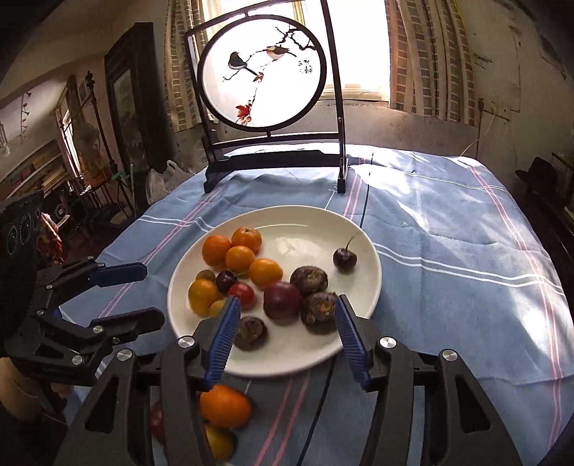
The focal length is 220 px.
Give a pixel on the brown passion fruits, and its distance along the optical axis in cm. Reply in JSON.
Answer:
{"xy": [309, 280], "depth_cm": 23.7}

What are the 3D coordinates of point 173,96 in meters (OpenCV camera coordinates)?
(-0.652, -0.835, 0.920)

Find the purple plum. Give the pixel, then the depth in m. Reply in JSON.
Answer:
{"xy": [282, 299], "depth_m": 0.209}

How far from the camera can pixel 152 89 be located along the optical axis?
107.9 centimetres

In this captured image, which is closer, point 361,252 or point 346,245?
point 361,252

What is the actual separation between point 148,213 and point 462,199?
2.438 ft

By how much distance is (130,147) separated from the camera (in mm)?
1340

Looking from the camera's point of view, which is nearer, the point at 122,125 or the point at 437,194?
the point at 437,194

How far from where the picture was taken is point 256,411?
0.157 meters

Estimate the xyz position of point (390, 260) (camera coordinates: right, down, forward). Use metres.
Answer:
(0.136, 0.022, 0.274)

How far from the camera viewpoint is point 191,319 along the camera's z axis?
0.228 metres

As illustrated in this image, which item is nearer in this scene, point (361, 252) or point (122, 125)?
point (361, 252)

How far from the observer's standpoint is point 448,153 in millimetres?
848

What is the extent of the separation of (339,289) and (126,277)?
225mm

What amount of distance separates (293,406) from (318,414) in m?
0.024

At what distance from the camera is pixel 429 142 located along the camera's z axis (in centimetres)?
86.5

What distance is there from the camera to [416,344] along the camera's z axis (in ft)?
0.560

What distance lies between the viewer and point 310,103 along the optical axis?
1.353 feet

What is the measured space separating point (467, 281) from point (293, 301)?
0.233 metres
